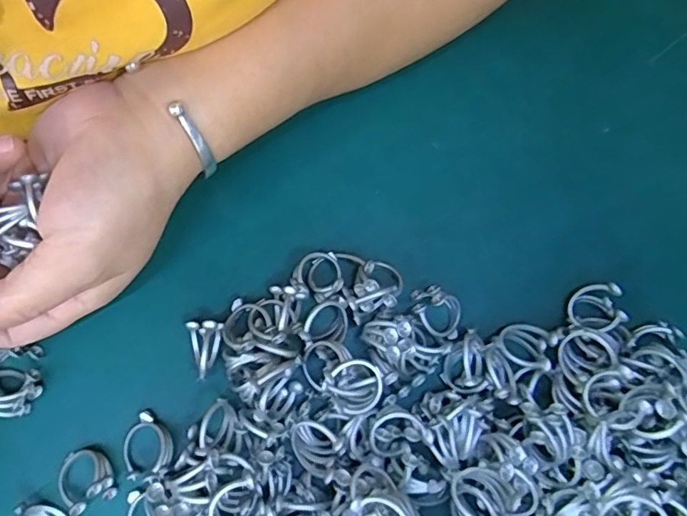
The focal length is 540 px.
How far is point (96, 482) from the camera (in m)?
0.215
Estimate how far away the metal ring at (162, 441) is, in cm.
22.4
